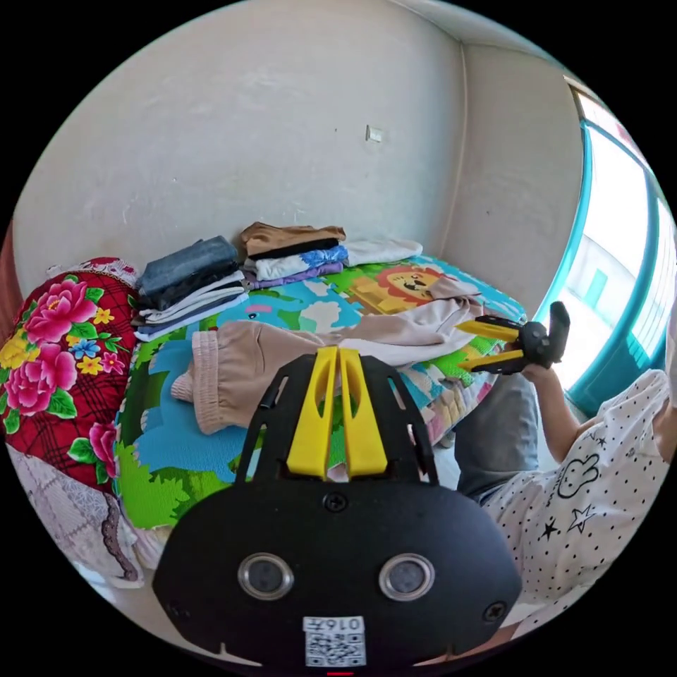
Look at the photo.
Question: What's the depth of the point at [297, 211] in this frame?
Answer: Somewhere near 35.7 in.

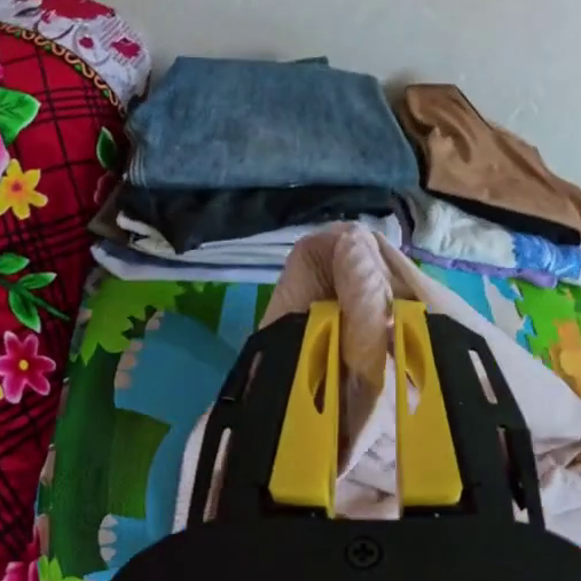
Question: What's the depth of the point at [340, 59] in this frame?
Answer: Somewhere near 22.2 in.

